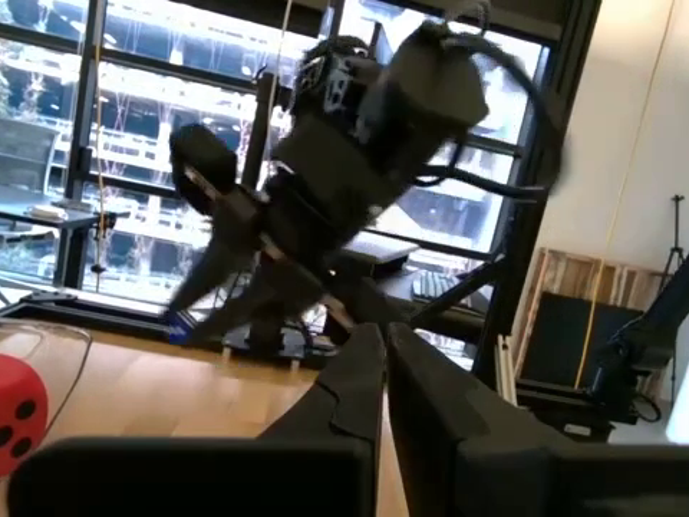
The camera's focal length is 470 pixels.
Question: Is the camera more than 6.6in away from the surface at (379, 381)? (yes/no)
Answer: No.

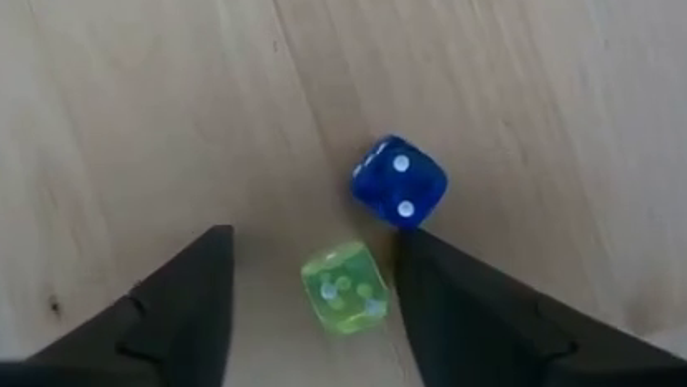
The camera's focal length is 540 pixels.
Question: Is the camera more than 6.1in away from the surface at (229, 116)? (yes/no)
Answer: No.

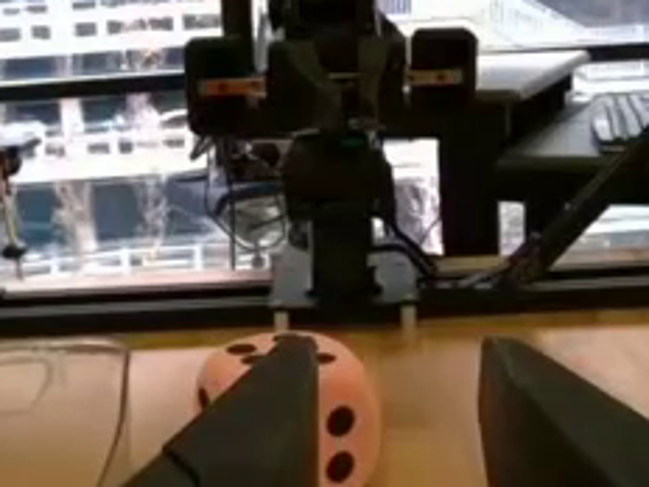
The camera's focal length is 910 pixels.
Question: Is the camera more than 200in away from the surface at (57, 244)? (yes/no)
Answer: No.

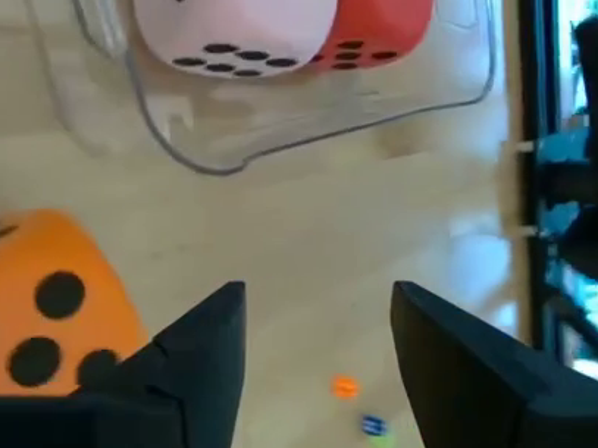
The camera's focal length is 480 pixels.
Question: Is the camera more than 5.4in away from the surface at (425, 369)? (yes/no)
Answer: No.

